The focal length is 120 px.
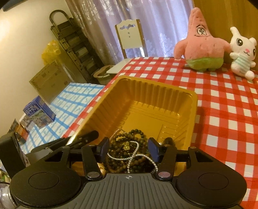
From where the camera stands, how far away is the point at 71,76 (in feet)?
5.742

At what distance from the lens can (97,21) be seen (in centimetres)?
138.4

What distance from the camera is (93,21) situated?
140.4 cm

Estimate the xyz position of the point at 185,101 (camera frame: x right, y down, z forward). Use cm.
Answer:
(13.8, -2.2, 27.0)

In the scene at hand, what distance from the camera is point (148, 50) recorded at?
1398 mm

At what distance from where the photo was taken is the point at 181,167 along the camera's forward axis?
0.146 meters

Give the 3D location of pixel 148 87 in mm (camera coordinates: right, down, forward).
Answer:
(52, -60, 302)

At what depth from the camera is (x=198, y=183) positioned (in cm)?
4.4

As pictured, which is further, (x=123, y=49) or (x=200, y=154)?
(x=123, y=49)

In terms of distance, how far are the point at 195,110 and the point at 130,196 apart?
9.16 inches

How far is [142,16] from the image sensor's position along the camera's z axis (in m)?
1.080

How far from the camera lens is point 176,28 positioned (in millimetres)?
1025

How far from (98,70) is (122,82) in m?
1.885

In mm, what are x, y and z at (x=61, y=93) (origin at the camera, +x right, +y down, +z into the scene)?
(-842, -223, 1346)

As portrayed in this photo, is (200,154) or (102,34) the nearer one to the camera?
(200,154)

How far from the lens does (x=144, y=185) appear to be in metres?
0.050

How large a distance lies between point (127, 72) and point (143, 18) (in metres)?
1.081

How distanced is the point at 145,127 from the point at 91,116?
132 mm

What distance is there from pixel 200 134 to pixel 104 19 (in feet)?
5.871

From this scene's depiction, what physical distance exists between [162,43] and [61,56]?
1491 millimetres

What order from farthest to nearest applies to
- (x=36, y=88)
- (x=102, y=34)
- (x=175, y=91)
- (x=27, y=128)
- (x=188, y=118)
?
1. (x=102, y=34)
2. (x=36, y=88)
3. (x=27, y=128)
4. (x=175, y=91)
5. (x=188, y=118)

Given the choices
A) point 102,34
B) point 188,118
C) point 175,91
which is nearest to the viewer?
point 188,118

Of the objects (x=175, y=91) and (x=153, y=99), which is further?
(x=153, y=99)
